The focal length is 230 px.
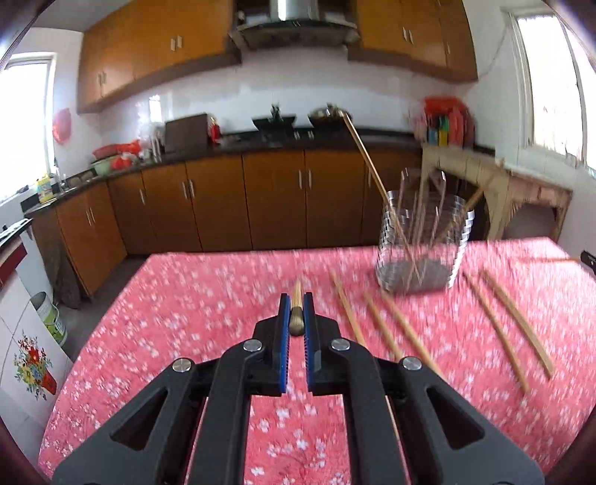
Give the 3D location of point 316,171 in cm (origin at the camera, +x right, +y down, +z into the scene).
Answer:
(11.0, -41.8, 131.6)

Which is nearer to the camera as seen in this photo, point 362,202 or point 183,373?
point 183,373

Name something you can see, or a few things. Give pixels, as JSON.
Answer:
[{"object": "bamboo chopstick", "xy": [297, 295]}, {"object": "wire utensil holder", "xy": [423, 243]}]

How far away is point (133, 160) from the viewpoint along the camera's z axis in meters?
1.522

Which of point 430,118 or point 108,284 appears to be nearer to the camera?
point 108,284

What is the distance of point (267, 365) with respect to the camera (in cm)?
7.3

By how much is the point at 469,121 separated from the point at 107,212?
2.937 m

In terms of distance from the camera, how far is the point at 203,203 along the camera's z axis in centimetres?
137.6

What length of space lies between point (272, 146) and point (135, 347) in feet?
4.035

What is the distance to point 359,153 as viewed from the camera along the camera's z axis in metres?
1.269

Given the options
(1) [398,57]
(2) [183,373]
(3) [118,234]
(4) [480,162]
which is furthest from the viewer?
(3) [118,234]

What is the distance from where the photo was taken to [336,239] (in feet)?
5.061

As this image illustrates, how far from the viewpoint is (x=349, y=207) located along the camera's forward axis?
4.696 feet

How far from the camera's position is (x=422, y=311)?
0.274m

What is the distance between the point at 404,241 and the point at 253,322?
8.64 inches

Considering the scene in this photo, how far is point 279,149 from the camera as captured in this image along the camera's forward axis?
4.085ft

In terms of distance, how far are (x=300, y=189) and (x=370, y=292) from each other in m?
1.122

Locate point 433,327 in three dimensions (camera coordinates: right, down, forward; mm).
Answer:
(175, 110, 245)
